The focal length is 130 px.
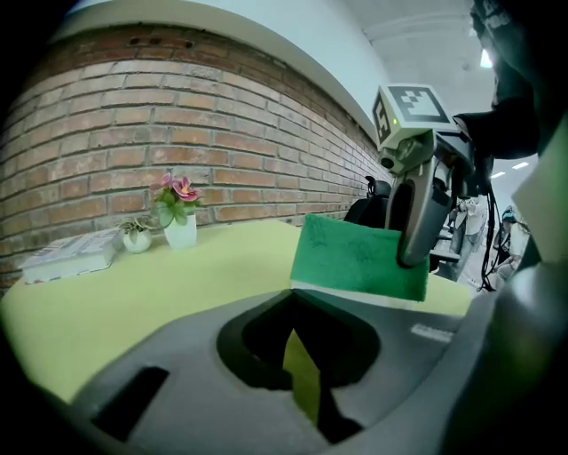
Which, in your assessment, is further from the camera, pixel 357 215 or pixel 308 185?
pixel 308 185

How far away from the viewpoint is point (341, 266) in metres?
0.122

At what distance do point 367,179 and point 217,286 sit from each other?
1143 mm

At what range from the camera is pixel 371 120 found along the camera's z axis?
69.8 centimetres

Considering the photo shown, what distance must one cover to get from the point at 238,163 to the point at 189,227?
0.273 metres

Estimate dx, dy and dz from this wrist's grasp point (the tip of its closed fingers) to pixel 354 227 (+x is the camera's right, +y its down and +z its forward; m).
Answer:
(0.061, -0.052, 0.017)

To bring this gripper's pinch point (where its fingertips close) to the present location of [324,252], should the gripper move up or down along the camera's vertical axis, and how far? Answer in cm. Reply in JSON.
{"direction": "up", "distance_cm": 2.7}

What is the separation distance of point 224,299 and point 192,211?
181 mm

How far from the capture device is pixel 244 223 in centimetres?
46.2

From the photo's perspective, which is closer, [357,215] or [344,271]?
[344,271]

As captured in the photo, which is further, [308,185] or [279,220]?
[308,185]

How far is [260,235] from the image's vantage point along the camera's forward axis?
1.153 feet

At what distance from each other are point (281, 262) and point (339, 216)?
0.784m

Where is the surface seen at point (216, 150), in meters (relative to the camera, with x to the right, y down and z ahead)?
(-0.215, -0.232, 0.352)

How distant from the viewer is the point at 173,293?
12.7cm

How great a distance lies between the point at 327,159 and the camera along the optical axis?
689 millimetres

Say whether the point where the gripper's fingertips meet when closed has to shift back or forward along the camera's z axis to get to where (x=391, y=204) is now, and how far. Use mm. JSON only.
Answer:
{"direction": "forward", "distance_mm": 42}

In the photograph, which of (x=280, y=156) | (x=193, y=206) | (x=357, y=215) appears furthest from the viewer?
(x=357, y=215)

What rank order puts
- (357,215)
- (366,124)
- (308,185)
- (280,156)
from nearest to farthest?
(280,156) → (357,215) → (308,185) → (366,124)

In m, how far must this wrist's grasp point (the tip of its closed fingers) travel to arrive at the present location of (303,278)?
0.017

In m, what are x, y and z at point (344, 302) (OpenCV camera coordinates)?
(0.042, 0.055, 0.085)

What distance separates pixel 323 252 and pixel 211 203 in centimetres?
38.5

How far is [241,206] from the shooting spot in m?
0.453

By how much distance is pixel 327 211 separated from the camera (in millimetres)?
798

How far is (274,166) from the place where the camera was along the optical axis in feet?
1.632

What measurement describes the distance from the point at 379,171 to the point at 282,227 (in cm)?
160.1

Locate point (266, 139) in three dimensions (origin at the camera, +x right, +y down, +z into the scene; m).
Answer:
(-0.073, -0.325, 0.445)
